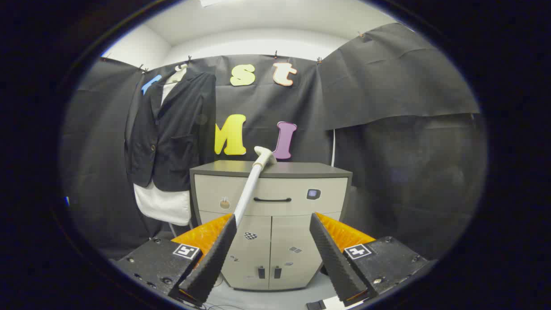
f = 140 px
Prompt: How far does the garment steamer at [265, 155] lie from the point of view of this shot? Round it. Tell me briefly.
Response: About 0.48 m from the camera.

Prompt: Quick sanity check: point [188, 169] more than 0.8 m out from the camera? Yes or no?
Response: no

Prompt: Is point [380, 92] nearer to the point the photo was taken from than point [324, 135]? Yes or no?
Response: yes

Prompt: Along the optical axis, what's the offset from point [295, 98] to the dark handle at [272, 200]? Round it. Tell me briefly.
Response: Something like -0.61 m.

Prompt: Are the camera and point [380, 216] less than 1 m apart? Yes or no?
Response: yes

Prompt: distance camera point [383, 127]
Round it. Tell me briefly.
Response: Approximately 0.55 m.

